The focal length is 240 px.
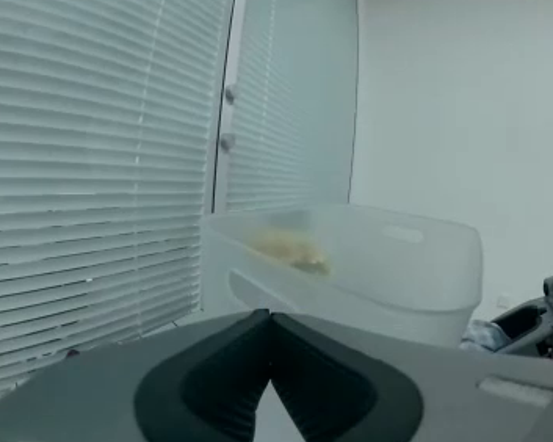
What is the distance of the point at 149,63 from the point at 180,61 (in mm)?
68

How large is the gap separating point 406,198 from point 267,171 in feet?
3.779

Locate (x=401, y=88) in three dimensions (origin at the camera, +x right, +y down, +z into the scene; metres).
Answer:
(0.860, -0.881, 1.353)

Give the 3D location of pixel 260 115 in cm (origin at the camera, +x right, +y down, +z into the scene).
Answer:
(-4.1, -28.2, 58.9)

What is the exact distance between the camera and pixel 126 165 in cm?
33.7

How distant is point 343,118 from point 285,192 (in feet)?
2.283

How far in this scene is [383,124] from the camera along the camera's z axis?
56.16 inches

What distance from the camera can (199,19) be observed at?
0.372 meters

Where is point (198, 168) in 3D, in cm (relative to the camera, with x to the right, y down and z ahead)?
(-16.2, -10.7, 46.4)

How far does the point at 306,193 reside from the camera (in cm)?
89.8

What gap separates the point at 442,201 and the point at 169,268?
1557 mm

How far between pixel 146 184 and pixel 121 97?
15.0 cm

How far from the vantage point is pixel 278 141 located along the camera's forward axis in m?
0.678

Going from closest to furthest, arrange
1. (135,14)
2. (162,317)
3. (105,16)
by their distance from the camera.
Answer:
(105,16) → (135,14) → (162,317)

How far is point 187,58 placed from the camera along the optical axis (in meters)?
0.378

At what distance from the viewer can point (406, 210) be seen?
1425 millimetres

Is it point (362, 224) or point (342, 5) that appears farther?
point (342, 5)

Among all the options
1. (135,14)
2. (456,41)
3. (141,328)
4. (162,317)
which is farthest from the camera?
(456,41)

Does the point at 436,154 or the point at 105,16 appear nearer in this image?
the point at 105,16

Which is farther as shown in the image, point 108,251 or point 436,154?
point 436,154

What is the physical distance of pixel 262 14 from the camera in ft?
1.671

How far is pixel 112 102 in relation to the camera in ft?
0.951

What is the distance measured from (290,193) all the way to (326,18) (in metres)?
0.847
